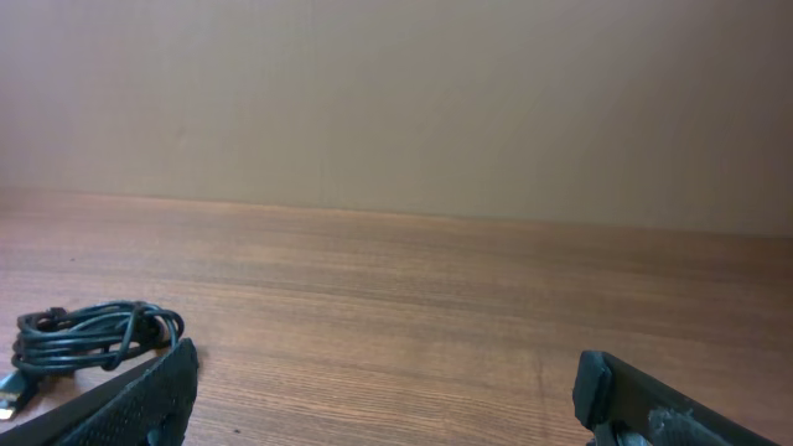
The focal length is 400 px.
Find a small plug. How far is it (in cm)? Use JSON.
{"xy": [22, 382], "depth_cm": 31.2}
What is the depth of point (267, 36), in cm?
56.3
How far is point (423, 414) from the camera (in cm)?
30.3
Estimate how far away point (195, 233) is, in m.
0.572
